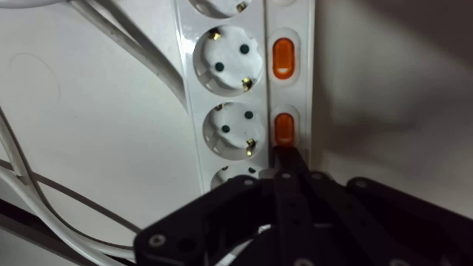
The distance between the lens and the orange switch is 17 cm.
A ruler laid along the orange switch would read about 2 cm.
